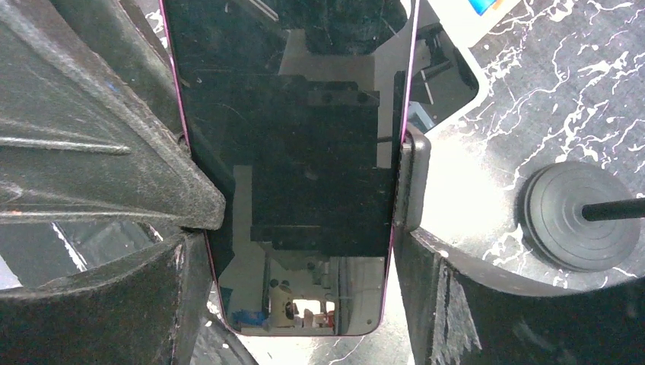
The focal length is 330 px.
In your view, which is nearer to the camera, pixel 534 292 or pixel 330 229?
pixel 534 292

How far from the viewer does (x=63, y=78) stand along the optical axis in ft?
0.264

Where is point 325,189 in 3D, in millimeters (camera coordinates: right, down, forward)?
(1, 1, 111)

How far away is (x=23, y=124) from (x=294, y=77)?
73mm

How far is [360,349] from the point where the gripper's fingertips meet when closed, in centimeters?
21.4

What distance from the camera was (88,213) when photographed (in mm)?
97

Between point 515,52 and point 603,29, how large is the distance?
11.2 centimetres

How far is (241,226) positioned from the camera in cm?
11.8

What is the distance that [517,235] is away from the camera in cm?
33.2

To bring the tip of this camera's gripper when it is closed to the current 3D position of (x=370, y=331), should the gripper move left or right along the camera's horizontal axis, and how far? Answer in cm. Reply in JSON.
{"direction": "right", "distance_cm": 2.8}

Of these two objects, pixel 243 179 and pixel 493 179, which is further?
pixel 493 179

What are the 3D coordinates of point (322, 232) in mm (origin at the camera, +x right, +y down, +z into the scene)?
(0, 16, 117)

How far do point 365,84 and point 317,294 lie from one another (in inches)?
3.18

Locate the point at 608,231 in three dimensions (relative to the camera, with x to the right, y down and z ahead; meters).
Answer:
(0.276, 0.044, 0.315)

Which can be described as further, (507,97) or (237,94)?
(507,97)

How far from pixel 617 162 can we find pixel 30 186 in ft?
1.555

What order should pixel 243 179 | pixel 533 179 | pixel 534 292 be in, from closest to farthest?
pixel 534 292 → pixel 243 179 → pixel 533 179

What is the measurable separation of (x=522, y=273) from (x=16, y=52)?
384mm

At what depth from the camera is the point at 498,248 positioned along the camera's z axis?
329 mm

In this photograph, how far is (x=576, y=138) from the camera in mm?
354

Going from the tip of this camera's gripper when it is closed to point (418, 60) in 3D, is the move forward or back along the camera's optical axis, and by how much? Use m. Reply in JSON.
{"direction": "forward", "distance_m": 0.119}

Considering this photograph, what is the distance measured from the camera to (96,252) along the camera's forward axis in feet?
1.096

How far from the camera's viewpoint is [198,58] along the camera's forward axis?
0.093 meters

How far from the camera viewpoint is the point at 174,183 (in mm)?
99

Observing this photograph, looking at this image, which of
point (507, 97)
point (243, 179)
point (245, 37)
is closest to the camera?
point (245, 37)

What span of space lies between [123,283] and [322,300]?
7.5 centimetres

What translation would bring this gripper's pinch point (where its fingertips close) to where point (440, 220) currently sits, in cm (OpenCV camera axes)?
(12.8, 1.8, 18.6)
